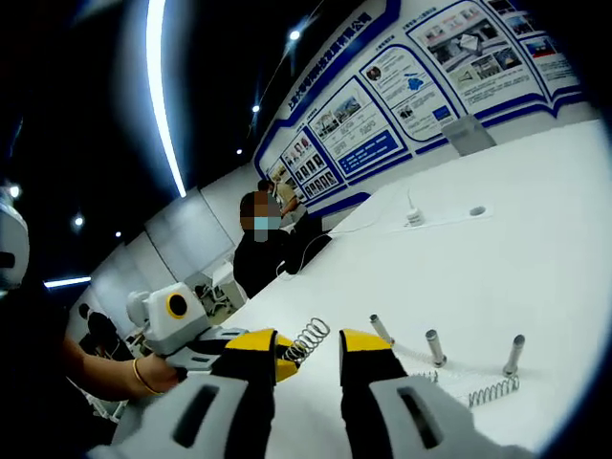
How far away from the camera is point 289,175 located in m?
4.049

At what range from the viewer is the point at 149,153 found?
7.505ft

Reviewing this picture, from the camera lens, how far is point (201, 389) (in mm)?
46

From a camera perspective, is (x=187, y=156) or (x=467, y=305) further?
(x=187, y=156)

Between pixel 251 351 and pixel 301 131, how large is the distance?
3.410 meters

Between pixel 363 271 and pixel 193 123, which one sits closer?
pixel 363 271

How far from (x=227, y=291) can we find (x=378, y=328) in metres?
2.809

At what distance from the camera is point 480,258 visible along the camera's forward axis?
23.3cm

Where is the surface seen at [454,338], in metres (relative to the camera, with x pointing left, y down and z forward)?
(-0.169, 0.119, 0.165)

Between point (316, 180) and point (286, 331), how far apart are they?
3367 mm

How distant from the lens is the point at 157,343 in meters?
0.132

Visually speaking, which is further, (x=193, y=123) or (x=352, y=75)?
(x=193, y=123)

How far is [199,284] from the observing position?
369.7 centimetres

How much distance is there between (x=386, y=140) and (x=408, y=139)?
294 millimetres

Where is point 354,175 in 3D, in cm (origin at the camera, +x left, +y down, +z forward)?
(-66.8, -91.2, 286.2)

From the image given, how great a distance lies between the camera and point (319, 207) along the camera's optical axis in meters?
4.020

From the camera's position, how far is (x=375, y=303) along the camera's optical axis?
32.7cm

